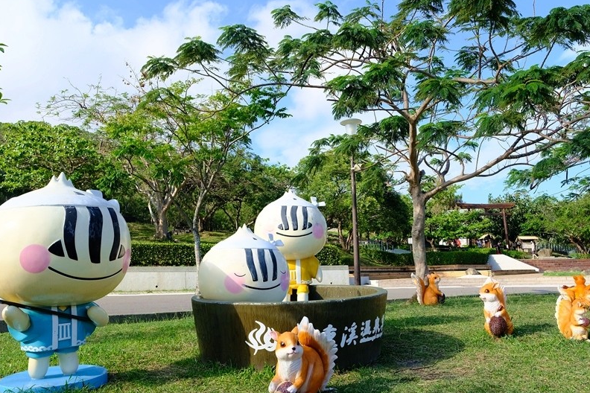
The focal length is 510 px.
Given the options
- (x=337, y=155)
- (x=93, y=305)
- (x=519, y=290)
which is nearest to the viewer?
(x=93, y=305)

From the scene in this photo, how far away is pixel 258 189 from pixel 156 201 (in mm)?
5642

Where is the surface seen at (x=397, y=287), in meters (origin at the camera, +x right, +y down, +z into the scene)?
(4.84, 4.31, 24.09)

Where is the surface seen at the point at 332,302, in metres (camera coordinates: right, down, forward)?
(0.46, 1.28, 6.18)

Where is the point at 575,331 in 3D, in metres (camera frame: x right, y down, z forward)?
(4.17, 2.01, 7.52)

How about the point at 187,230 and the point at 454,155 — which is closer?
the point at 454,155

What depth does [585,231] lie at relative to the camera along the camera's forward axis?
126ft

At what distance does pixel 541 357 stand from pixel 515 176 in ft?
23.2

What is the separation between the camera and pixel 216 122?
1379cm

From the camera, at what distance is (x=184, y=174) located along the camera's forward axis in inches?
882

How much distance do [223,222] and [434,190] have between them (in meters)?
29.4

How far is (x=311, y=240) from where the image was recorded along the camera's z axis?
29.7 ft

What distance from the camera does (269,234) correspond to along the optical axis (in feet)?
29.3

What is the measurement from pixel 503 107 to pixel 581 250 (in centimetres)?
3990

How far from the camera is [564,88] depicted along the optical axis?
10.6 metres

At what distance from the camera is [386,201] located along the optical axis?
30494mm

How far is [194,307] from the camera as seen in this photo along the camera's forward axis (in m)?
6.71

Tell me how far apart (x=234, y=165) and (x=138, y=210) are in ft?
41.6

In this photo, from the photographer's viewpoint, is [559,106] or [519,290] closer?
[559,106]

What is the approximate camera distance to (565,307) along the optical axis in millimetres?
7812

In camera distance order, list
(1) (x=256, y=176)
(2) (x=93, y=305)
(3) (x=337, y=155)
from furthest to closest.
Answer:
(1) (x=256, y=176), (3) (x=337, y=155), (2) (x=93, y=305)

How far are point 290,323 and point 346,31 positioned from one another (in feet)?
21.4

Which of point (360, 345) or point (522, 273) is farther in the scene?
point (522, 273)
